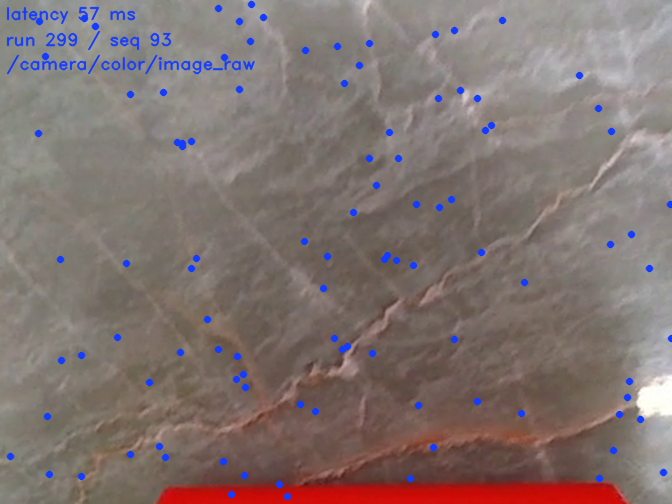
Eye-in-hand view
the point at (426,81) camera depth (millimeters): 88
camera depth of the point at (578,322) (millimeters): 94
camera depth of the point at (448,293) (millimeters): 93
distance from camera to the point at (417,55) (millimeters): 88
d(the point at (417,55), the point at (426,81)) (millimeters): 3
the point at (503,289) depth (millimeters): 93
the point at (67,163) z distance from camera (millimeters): 91
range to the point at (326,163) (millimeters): 90
